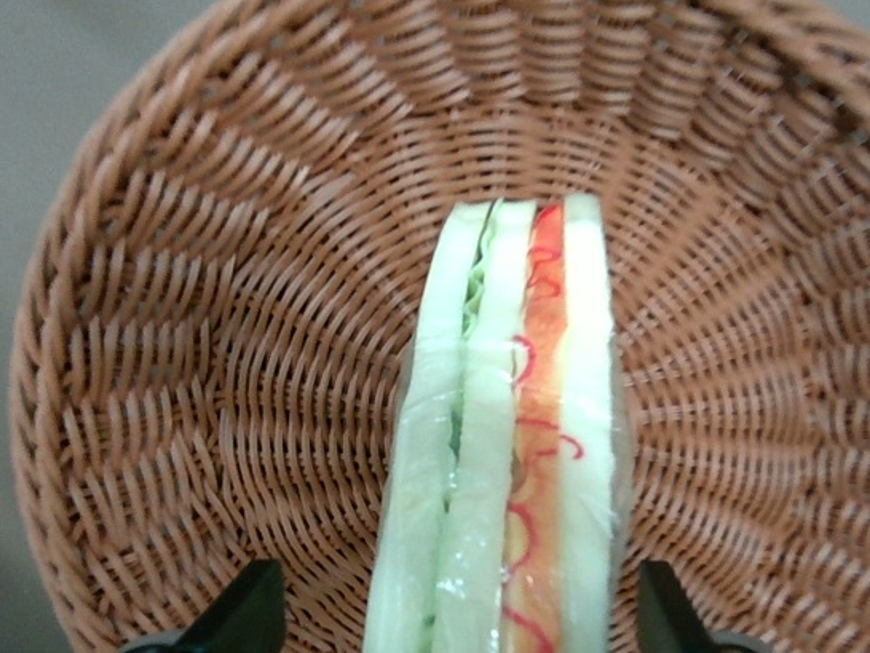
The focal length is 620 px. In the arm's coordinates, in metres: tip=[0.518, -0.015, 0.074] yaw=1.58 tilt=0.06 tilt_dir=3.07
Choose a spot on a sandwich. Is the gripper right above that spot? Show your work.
Sandwich: at (500, 492)
Spot straight below the gripper: (466, 572)
Error right in the image ≈ 0.009 m
Error up in the image ≈ 0.031 m
Image right, in the arm's axes = (cos(yaw), sin(yaw)) = (cos(1.58), sin(1.58)) = (-0.009, 1.000)
Image up, in the arm's axes = (-sin(yaw), cos(yaw)) = (-1.000, -0.009)
Move = error right * image right + error up * image up = 0.009 * (-0.009, 1.000) + 0.031 * (-1.000, -0.009) = (-0.031, 0.009) m
New position = tip + move = (0.518, -0.015) + (-0.031, 0.009) = (0.487, -0.006) m
Distance to move = sqrt((-0.031)^2 + 0.009^2) = 0.032 m
Lined up (within 0.02 m)? 0.032 >= 0.02, so no
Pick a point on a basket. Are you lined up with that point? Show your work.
Basket: at (206, 334)
Spot straight below the gripper: (466, 572)
Error right in the image ≈ -0.092 m
Error up in the image ≈ 0.061 m
Image right, in the arm's axes = (cos(yaw), sin(yaw)) = (cos(1.58), sin(1.58)) = (-0.009, 1.000)
Image up, in the arm's axes = (-sin(yaw), cos(yaw)) = (-1.000, -0.009)
Move = error right * image right + error up * image up = -0.092 * (-0.009, 1.000) + 0.061 * (-1.000, -0.009) = (-0.060, -0.093) m
New position = tip + move = (0.518, -0.015) + (-0.060, -0.093) = (0.458, -0.108) m
Distance to move = sqrt((-0.060)^2 + (-0.093)^2) = 0.111 m
Lined up (within 0.02 m)? 0.111 >= 0.02, so no
